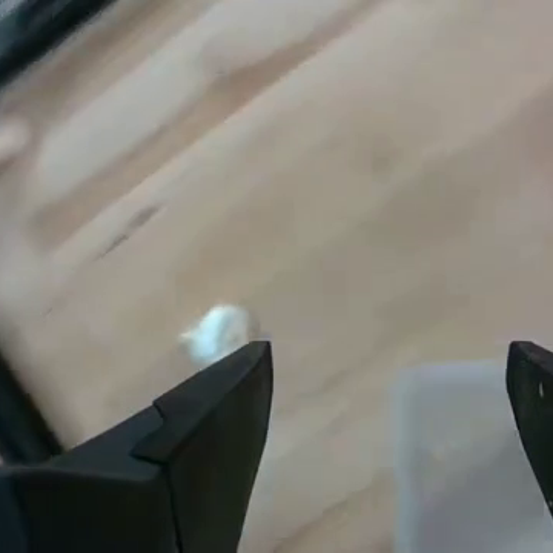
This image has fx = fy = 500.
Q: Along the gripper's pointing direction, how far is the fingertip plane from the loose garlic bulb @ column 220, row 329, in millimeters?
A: 156 mm
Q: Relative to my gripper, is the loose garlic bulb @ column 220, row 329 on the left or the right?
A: Left
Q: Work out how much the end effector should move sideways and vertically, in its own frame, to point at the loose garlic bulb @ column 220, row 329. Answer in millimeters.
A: Left: 84 mm / down: 66 mm
